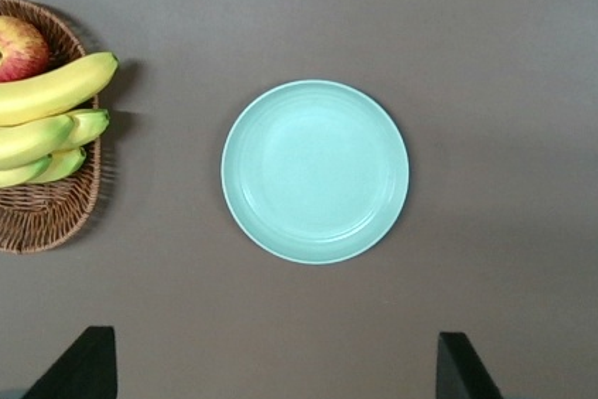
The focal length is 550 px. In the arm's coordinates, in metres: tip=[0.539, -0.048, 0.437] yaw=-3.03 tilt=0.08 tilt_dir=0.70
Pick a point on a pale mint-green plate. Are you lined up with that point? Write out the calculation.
Pale mint-green plate: at (314, 156)
Going straight down, the gripper lands at: (328, 158)
Error right in the picture ≈ -0.015 m
Error up in the picture ≈ 0.003 m
Picture right, in the arm's axes = (cos(yaw), sin(yaw)) = (cos(-3.03), sin(-3.03)) = (-0.994, -0.111)
Picture up, in the arm's axes = (-sin(yaw), cos(yaw)) = (0.111, -0.994)
Move = error right × picture right + error up × picture up = -0.015 × (-0.994, -0.111) + 0.003 × (0.111, -0.994) = (0.015, -0.001) m
Goal = tip + move = (0.539, -0.048) + (0.015, -0.001) = (0.554, -0.049) m
Length of the move = √(0.015² + (-0.001)²) = 0.015 m
Lined up (within 0.02 m)? 0.015 < 0.02, so yes
